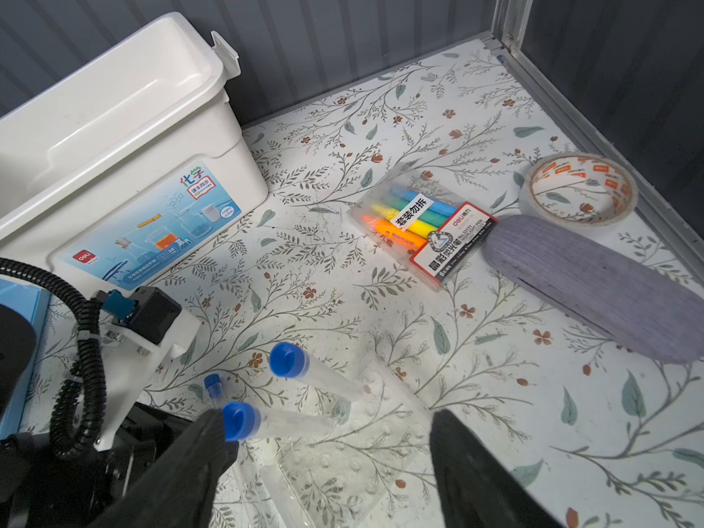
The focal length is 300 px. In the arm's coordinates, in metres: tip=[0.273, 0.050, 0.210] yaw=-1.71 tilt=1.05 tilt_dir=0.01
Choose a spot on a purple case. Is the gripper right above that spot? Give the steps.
Purple case: pixel (598, 288)
Going straight down, the gripper lands at: (385, 445)
Gap right in the image ≈ 0.183 m
Gap up in the image ≈ 0.095 m
Image right, in the arm's axes = (cos(yaw), sin(yaw)) = (cos(-1.71), sin(-1.71)) = (-0.139, -0.990)
Image up, in the arm's axes = (-sin(yaw), cos(yaw)) = (0.990, -0.139)
Move = gap right * image right + gap up * image up = 0.183 * (-0.139, -0.990) + 0.095 * (0.990, -0.139) = (0.069, -0.194) m
New position = tip + move = (0.273, 0.050) + (0.069, -0.194) = (0.342, -0.144) m
Distance to move = sqrt(0.069^2 + (-0.194)^2) = 0.206 m
Lined up (within 0.02 m)? 0.206 >= 0.02, so no
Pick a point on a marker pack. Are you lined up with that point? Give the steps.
Marker pack: pixel (419, 224)
Going straight down, the gripper lands at: (385, 445)
Gap right in the image ≈ 0.062 m
Gap up in the image ≈ 0.194 m
Image right, in the arm's axes = (cos(yaw), sin(yaw)) = (cos(-1.71), sin(-1.71)) = (-0.139, -0.990)
Image up, in the arm's axes = (-sin(yaw), cos(yaw)) = (0.990, -0.139)
Move = gap right * image right + gap up * image up = 0.062 * (-0.139, -0.990) + 0.194 * (0.990, -0.139) = (0.183, -0.088) m
New position = tip + move = (0.273, 0.050) + (0.183, -0.088) = (0.456, -0.038) m
Distance to move = sqrt(0.183^2 + (-0.088)^2) = 0.203 m
Lined up (within 0.02 m)? 0.203 >= 0.02, so no
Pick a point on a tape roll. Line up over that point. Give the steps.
Tape roll: pixel (579, 190)
Going straight down, the gripper lands at: (385, 445)
Gap right in the image ≈ 0.230 m
Gap up in the image ≈ 0.212 m
Image right, in the arm's axes = (cos(yaw), sin(yaw)) = (cos(-1.71), sin(-1.71)) = (-0.139, -0.990)
Image up, in the arm's axes = (-sin(yaw), cos(yaw)) = (0.990, -0.139)
Move = gap right * image right + gap up * image up = 0.230 * (-0.139, -0.990) + 0.212 * (0.990, -0.139) = (0.178, -0.257) m
New position = tip + move = (0.273, 0.050) + (0.178, -0.257) = (0.451, -0.207) m
Distance to move = sqrt(0.178^2 + (-0.257)^2) = 0.313 m
Lined up to begin with (within 0.02 m)? 0.313 >= 0.02, so no
